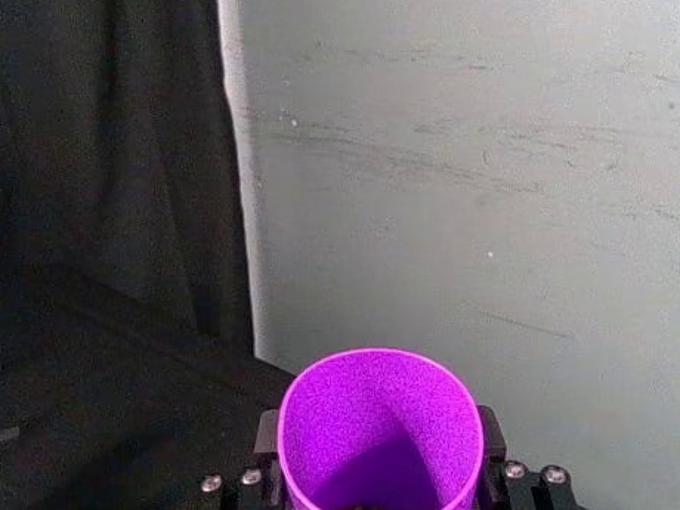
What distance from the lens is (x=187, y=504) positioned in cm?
46.8

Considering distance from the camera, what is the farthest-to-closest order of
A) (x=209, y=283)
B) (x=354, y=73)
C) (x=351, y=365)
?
(x=209, y=283), (x=354, y=73), (x=351, y=365)

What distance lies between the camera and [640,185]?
60.8cm

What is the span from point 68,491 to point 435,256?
510mm

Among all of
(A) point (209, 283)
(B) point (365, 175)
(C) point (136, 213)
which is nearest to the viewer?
(B) point (365, 175)

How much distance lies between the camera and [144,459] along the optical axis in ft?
1.68

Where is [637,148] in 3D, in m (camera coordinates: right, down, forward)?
(0.309, -0.111, 0.595)

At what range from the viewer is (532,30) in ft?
2.01

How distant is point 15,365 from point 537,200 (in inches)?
24.21

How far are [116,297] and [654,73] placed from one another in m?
0.68

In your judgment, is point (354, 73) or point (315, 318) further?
point (315, 318)

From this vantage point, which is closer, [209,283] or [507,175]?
[507,175]

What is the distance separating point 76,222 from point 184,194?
16.4 cm

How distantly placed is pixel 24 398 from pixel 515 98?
23.99 inches

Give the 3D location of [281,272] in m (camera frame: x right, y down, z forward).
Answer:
(-0.100, 0.029, 1.002)

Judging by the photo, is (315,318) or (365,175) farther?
(315,318)

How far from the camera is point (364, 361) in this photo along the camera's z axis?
0.17 meters

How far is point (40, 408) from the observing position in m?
0.57

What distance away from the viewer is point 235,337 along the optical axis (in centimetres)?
103.3

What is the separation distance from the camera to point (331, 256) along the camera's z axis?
3.008 feet

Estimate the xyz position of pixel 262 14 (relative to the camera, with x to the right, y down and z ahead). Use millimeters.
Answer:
(-113, -350, 822)

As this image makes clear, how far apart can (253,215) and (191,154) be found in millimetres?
153

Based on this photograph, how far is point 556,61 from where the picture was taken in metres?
0.61
